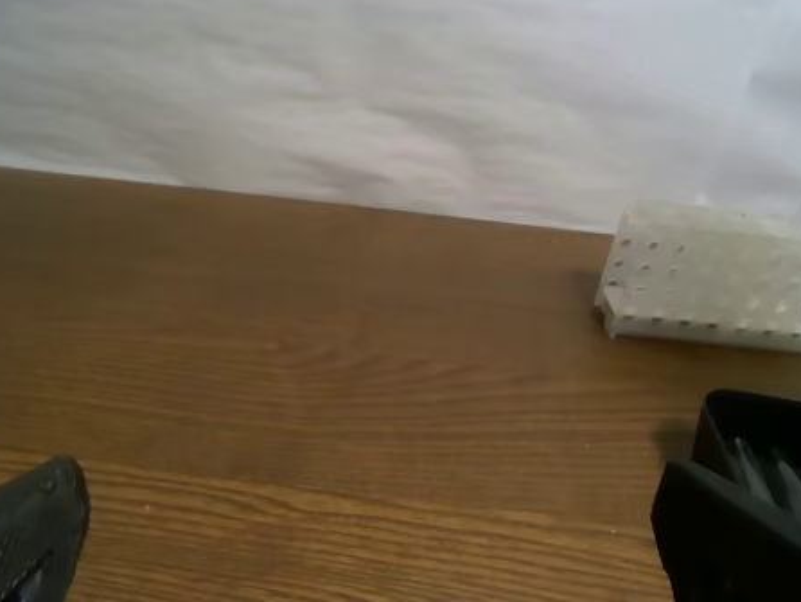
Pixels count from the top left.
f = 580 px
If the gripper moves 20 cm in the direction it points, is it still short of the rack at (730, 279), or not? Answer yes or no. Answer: Yes.
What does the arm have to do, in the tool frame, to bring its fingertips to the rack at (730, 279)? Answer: The gripper should go 0.253 m to the right, 0.121 m down and 0.338 m forward.
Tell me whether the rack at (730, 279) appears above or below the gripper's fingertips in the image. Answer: The rack at (730, 279) appears above the gripper's fingertips in the image.
